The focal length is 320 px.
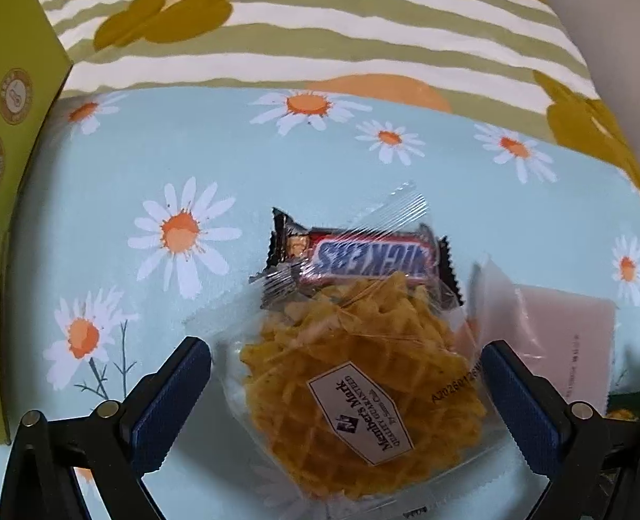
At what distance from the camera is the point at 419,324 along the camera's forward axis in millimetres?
98

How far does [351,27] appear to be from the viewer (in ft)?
1.303

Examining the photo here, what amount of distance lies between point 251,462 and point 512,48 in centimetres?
65.9

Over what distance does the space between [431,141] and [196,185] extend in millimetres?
124

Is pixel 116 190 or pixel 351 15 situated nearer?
pixel 116 190

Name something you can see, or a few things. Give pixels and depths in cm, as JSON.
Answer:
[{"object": "daisy cloth", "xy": [145, 307], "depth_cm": 12.9}]

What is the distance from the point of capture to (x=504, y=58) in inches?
15.66

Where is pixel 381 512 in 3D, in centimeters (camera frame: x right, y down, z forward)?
(2.5, 11.6, 11.3)

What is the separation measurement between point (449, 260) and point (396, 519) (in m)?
0.131

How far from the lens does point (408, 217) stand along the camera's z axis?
147 millimetres

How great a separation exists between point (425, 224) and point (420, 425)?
0.091m

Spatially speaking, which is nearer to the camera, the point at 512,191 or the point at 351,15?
the point at 512,191

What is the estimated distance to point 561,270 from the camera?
0.488 feet

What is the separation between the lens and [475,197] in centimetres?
15.3

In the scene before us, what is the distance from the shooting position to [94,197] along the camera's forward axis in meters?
0.137

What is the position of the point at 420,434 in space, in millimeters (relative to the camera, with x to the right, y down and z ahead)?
(32, 57, 92)

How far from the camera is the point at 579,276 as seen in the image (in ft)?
0.491

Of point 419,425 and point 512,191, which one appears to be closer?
point 419,425
